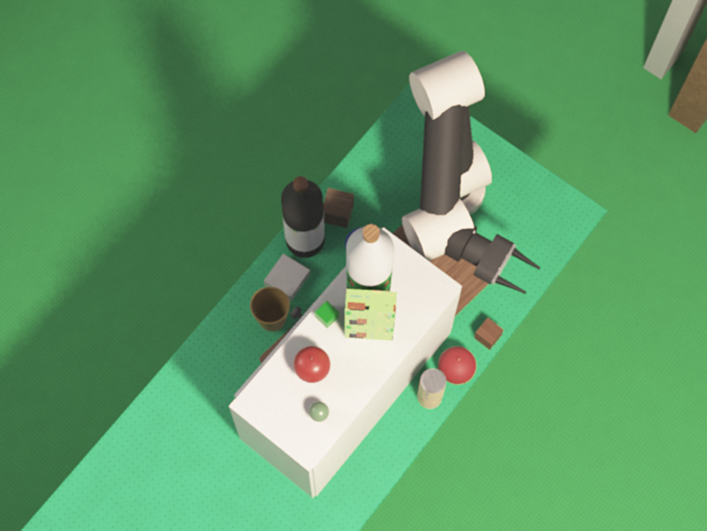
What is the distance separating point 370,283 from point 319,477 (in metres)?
0.438

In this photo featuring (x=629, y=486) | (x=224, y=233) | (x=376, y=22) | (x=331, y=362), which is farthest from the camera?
(x=376, y=22)

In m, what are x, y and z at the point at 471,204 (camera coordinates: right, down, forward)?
(0.265, -0.136, 2.922)

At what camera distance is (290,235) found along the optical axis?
2816mm

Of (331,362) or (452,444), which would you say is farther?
(452,444)

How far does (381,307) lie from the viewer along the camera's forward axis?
2392mm

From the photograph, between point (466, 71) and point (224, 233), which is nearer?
point (466, 71)

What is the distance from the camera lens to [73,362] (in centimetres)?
345.8

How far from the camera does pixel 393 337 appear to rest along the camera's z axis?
2556 millimetres

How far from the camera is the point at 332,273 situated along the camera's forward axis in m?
2.899

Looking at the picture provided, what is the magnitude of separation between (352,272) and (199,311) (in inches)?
46.65

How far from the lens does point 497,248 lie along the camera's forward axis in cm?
268.4

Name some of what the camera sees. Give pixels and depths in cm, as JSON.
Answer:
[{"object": "bottle", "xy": [369, 259], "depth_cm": 233.9}, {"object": "box", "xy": [287, 276], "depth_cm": 286.5}]

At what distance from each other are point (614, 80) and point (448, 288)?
56.10 inches

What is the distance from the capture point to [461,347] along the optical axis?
9.126 feet

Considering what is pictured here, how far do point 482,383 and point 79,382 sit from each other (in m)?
1.064

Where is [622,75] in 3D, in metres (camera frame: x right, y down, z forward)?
(0.780, -0.550, 3.771)

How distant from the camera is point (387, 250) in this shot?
2.349 meters
